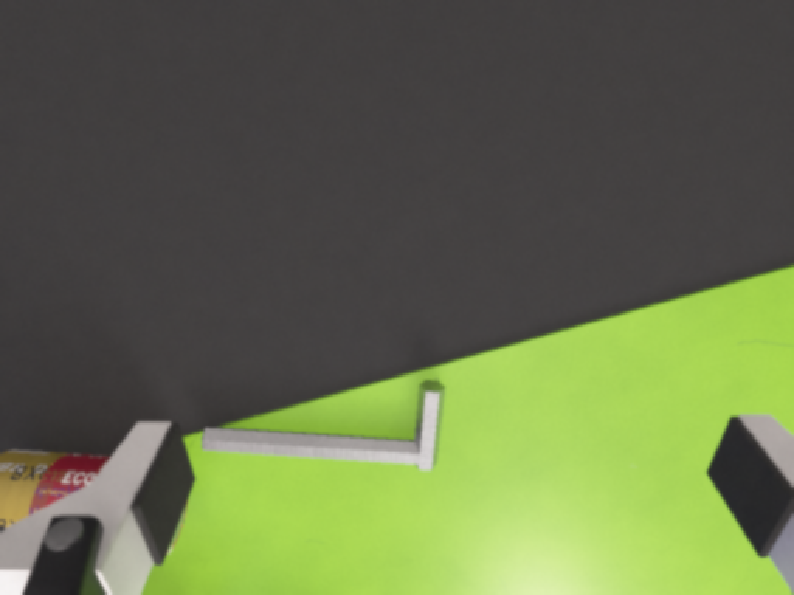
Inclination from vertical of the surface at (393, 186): 90 deg
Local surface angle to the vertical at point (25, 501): 46 deg
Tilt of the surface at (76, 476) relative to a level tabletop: 76 deg
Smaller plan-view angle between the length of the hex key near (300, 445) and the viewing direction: 90 deg
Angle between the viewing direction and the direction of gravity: 22 deg
